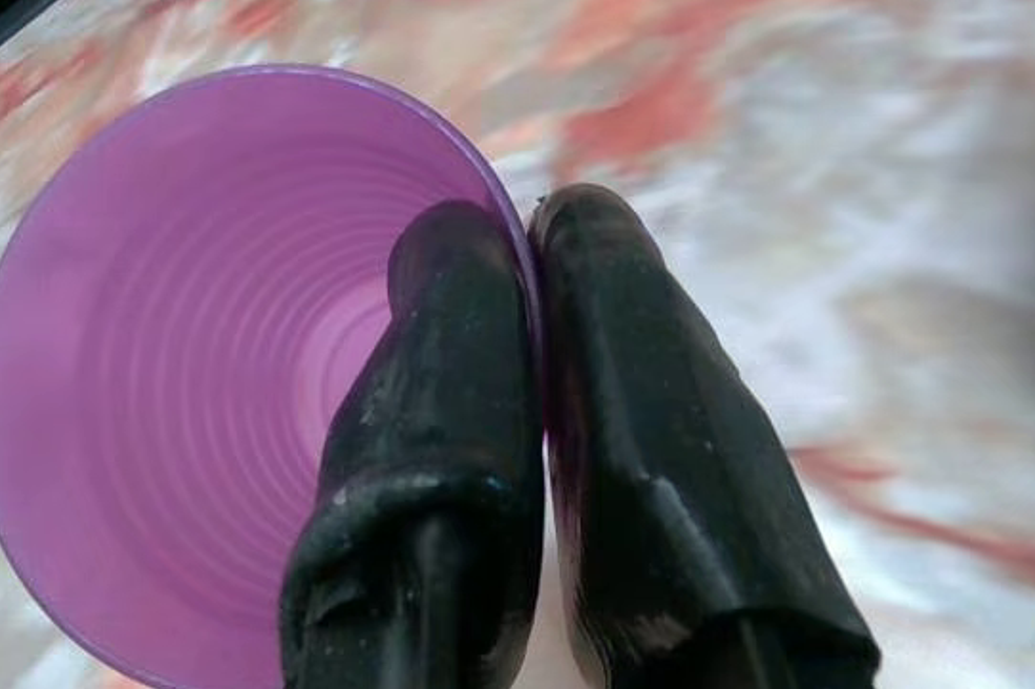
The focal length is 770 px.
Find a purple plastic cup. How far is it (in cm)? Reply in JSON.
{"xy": [186, 312], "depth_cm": 13.6}
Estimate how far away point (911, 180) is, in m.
0.230
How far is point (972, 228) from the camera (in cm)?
21.5
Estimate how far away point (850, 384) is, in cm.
21.3
